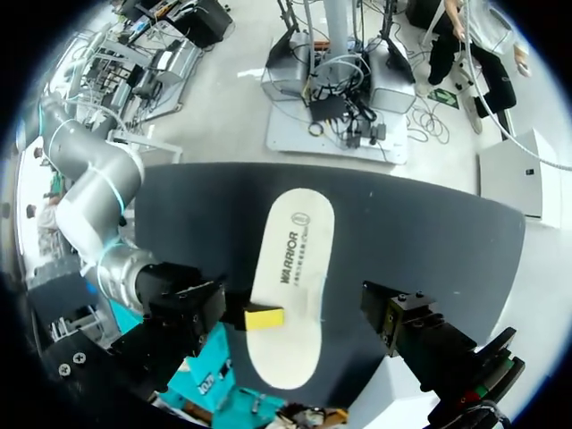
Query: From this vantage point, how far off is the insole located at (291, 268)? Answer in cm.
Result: 17.9 cm
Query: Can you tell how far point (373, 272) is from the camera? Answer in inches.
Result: 12.5 in
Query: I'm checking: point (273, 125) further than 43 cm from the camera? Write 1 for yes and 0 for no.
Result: 1
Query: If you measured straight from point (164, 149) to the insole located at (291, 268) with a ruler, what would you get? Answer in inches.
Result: 58.8 in
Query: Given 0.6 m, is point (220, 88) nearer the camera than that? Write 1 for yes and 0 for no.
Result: 0
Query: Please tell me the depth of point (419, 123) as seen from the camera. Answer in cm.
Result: 88.2 cm
